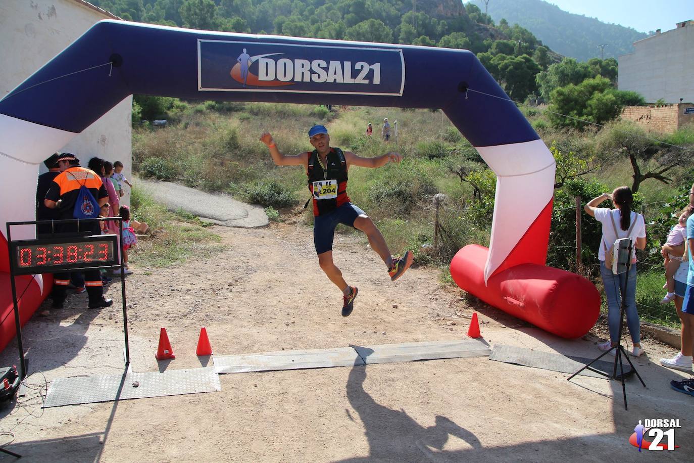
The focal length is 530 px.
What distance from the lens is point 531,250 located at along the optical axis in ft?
22.5

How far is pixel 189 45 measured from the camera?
550 cm

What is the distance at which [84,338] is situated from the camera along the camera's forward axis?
5641 mm

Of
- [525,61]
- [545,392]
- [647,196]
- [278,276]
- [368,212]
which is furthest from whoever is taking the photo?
[525,61]

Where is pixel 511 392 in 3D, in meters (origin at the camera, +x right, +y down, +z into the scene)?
(1.51, 1.48, 4.89)

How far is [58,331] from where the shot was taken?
5.76 meters

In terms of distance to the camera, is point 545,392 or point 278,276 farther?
point 278,276

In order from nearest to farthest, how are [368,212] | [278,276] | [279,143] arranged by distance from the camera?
[278,276], [368,212], [279,143]

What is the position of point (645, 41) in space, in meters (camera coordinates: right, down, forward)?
(25.07, -15.98, 44.75)

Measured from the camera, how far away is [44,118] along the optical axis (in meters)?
5.40

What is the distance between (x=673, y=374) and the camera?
5.44 metres

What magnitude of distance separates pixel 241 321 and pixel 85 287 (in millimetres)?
2235

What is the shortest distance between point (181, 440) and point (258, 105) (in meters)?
29.0

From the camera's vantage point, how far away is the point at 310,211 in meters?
14.2

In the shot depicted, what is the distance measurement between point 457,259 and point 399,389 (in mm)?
3257

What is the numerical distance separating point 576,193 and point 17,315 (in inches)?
300

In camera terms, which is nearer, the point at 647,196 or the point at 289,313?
the point at 289,313

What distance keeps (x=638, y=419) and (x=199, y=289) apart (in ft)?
19.0

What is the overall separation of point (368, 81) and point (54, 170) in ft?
13.1

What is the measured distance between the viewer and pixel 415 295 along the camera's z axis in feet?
27.1

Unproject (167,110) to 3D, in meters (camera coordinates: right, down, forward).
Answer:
(-9.87, -6.67, 29.36)

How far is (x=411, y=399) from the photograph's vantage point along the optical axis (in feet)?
15.6
